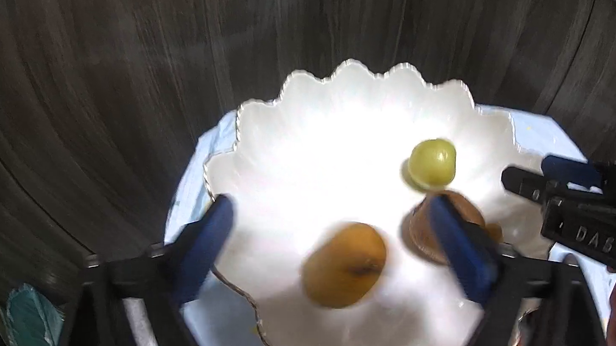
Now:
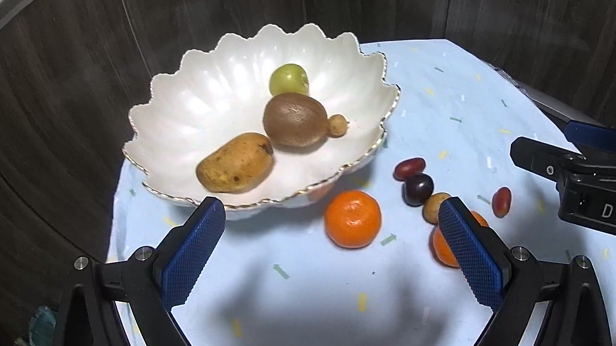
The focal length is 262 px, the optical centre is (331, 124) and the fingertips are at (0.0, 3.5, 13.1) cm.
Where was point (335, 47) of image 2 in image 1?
[483, 123]
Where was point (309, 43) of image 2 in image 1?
[452, 106]
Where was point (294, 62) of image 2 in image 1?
[439, 131]
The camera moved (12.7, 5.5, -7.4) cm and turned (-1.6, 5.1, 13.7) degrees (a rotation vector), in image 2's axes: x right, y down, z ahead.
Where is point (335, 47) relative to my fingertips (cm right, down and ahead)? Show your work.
In image 1: (483, 123)
Lens distortion: too large to triangulate
Estimated depth ≈ 32.5 cm
Right of the camera ≈ 0.5 cm
Down from the camera ≈ -9.9 cm
From the fingertips = (right, down, depth) − fingertips = (0.5, -9.9, 32.5) − (0.0, 3.5, 13.1) = (0.5, -13.4, 19.4) cm
Between the fingers? no
